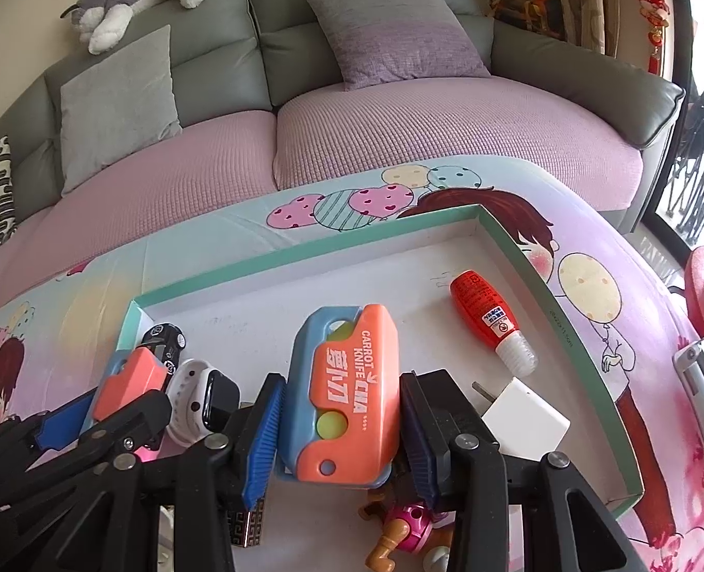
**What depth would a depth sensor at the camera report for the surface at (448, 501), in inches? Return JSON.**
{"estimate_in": 2.4}

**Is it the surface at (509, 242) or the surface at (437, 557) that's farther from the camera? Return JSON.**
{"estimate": "surface at (509, 242)"}

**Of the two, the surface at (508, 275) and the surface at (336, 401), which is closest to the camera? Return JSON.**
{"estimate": "surface at (336, 401)"}

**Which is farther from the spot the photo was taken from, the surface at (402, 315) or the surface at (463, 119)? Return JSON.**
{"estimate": "surface at (463, 119)"}

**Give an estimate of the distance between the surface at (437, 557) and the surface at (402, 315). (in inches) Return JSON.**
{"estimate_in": 5.8}

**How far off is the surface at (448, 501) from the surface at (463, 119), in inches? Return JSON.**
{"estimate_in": 20.6}

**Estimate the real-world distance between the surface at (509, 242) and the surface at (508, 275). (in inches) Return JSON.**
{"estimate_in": 0.9}

